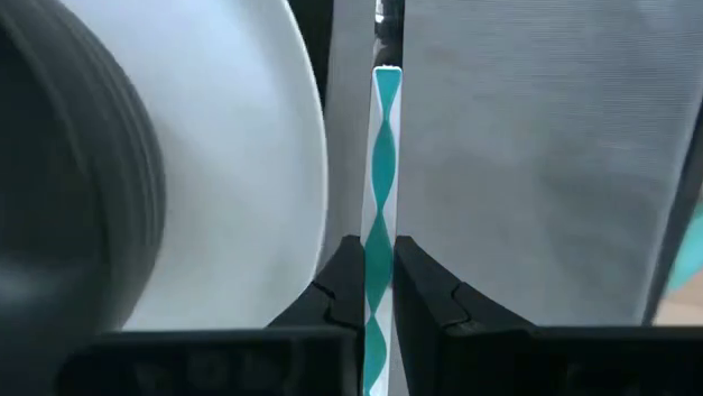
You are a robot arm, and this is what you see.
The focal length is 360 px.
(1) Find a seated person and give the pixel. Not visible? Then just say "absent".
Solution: absent
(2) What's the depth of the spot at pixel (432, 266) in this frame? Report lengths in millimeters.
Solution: 85
